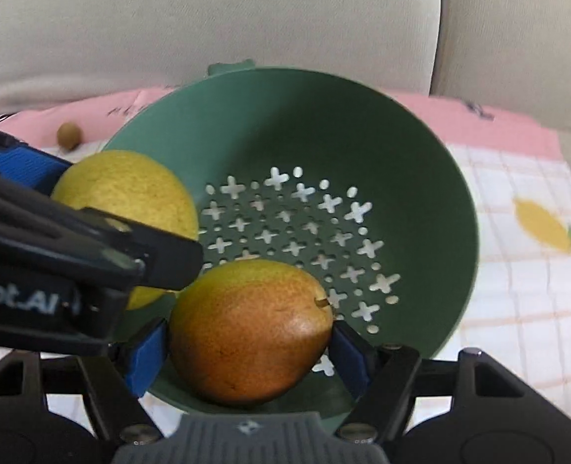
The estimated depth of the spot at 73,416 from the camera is 167 mm.
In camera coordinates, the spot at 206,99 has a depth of 228 mm.
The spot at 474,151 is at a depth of 305 mm.
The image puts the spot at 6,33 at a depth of 326 mm.
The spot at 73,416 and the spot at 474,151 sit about 370 mm from each other.
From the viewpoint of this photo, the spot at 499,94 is 372 mm away.
